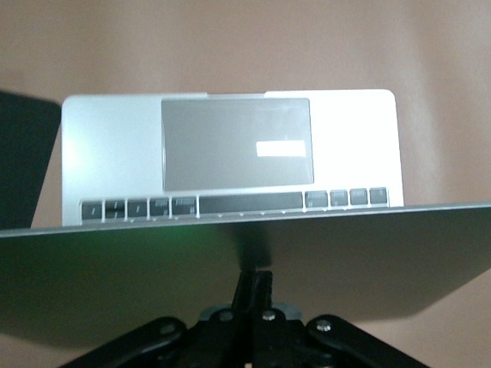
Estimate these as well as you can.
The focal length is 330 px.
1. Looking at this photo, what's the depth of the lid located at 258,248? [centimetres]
That's 14.4 cm.
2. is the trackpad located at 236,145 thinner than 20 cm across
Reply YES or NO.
YES
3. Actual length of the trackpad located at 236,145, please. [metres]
I'd say 0.133 m.
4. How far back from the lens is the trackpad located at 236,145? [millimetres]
Depth: 300 mm.
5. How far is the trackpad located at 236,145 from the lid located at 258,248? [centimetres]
It's about 16.8 cm.
